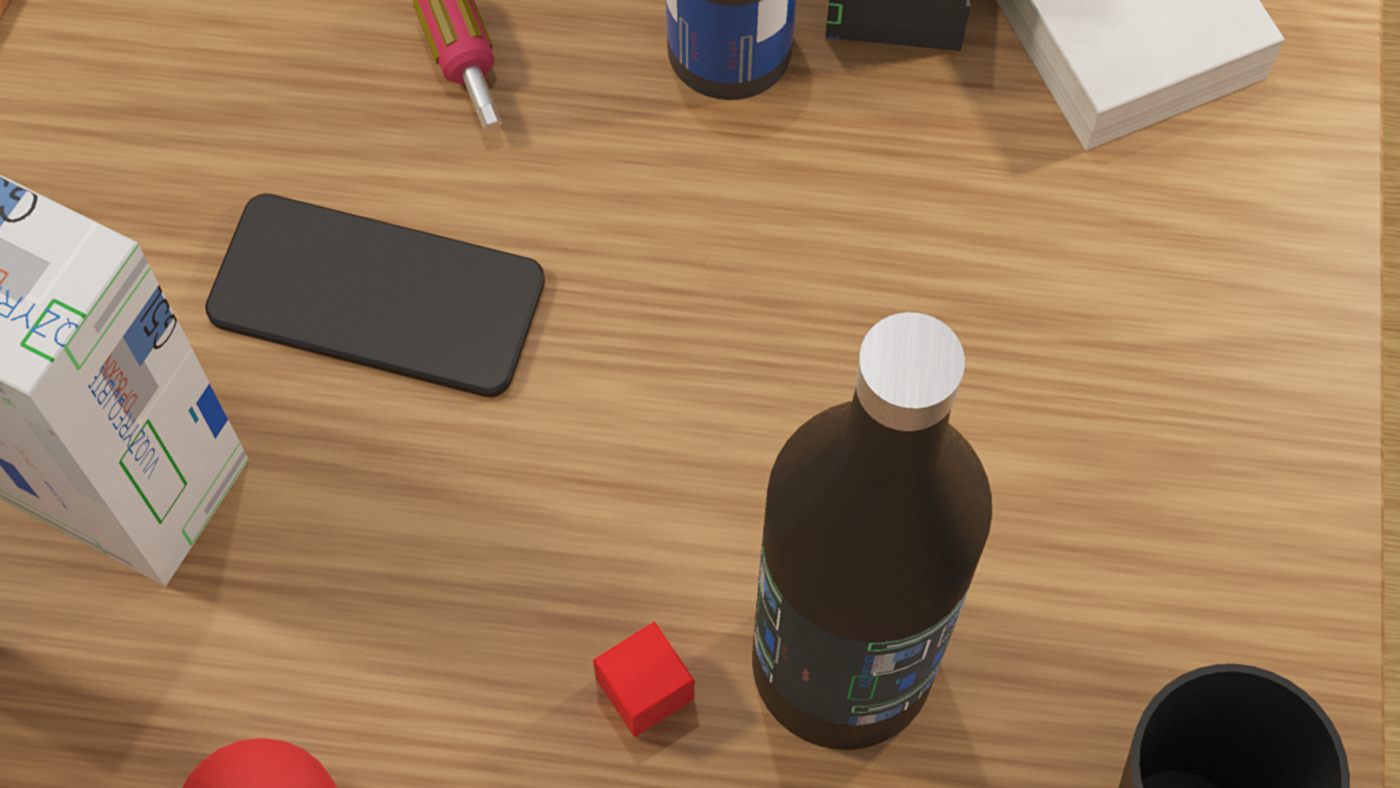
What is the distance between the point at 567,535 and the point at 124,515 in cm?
18.6

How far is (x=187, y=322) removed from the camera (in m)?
0.945

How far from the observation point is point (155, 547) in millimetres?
866

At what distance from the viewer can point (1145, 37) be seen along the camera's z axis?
0.966 metres

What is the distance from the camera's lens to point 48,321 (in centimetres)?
72.1

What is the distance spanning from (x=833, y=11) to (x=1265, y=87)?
0.206 metres

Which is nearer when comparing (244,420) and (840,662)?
(840,662)

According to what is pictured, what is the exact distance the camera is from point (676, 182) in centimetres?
97.4

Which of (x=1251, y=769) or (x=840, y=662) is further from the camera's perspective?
(x=1251, y=769)

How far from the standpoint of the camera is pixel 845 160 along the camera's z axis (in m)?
0.979

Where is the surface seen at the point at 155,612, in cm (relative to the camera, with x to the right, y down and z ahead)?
(-22.8, 9.2, 89.1)

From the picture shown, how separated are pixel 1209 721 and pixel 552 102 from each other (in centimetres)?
41.2

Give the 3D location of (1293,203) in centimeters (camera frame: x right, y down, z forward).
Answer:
(27.1, -8.7, 97.1)

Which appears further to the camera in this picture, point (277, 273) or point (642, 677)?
point (277, 273)

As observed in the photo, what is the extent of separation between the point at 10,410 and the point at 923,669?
0.342 metres

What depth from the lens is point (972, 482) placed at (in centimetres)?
69.3

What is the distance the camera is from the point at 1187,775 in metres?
0.861
